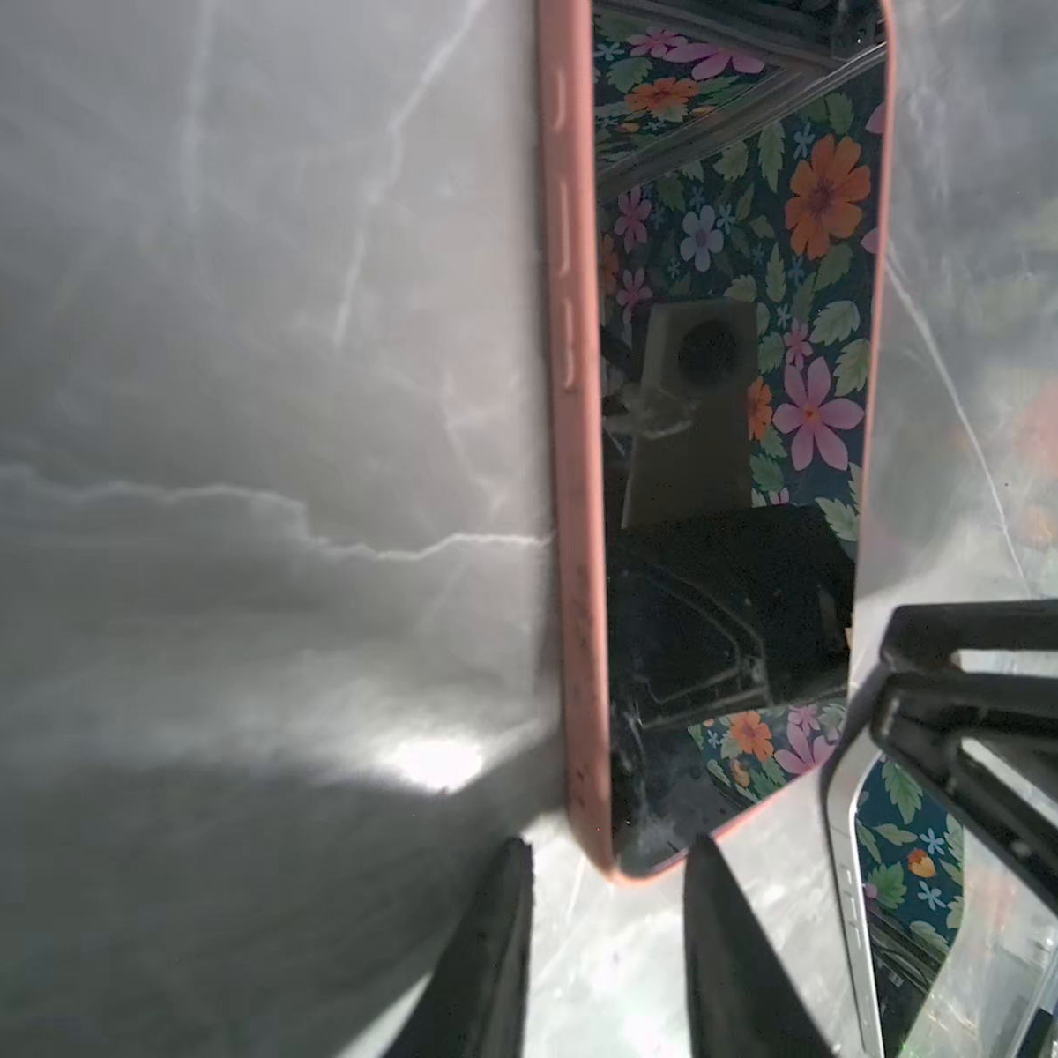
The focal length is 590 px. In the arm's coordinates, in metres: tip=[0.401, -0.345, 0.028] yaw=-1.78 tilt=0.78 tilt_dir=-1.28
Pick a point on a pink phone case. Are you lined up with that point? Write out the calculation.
Pink phone case: at (573, 367)
Going straight down, the gripper lands at: (606, 878)
Offset right in the picture ≈ -0.003 m
Offset up in the picture ≈ 0.074 m
Picture right, in the arm's axes = (cos(yaw), sin(yaw)) = (cos(-1.78), sin(-1.78)) = (-0.208, -0.978)
Picture up, in the arm's axes = (-sin(yaw), cos(yaw)) = (0.978, -0.208)
Move = offset right · picture right + offset up · picture up = -0.003 · (-0.208, -0.978) + 0.074 · (0.978, -0.208) = (0.073, -0.012) m
Goal = tip + move = (0.401, -0.345) + (0.073, -0.012) = (0.474, -0.357) m
Distance to move = √(0.073² + (-0.012)²) = 0.074 m
Lined up (within 0.02 m)? 0.074 ≥ 0.02, so no
